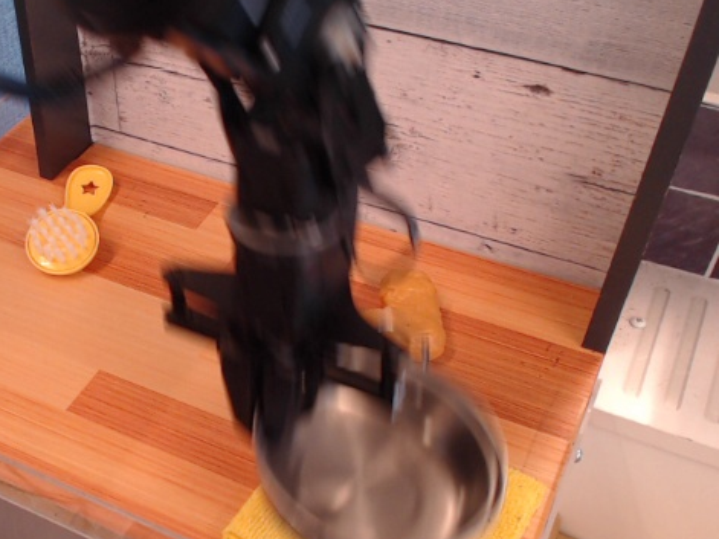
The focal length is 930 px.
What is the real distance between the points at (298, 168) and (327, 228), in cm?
2.7
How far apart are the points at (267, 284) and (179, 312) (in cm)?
5.8
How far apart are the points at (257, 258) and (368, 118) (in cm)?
6.2
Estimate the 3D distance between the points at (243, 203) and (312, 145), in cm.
3.6
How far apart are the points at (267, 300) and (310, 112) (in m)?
0.071
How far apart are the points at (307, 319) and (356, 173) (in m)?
0.059
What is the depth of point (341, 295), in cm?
35.3
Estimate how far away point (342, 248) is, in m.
0.347
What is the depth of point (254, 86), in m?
0.312
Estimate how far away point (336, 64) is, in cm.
26.6
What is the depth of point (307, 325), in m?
0.341
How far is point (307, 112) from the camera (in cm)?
29.9
